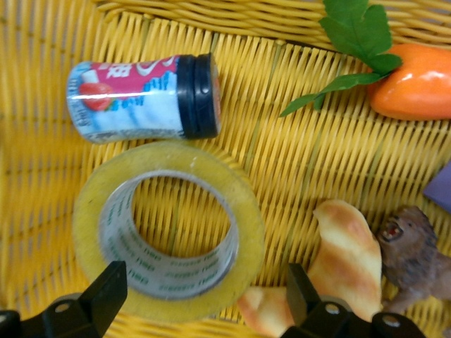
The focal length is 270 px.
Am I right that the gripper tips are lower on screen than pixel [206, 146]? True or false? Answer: True.
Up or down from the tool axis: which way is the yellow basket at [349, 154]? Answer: Move up.
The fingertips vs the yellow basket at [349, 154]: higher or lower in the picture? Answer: In the picture, the fingertips appear lower than the yellow basket at [349, 154].
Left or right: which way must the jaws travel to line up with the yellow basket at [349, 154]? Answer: Right, no doubt.
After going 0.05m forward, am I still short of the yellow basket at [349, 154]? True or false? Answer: False.
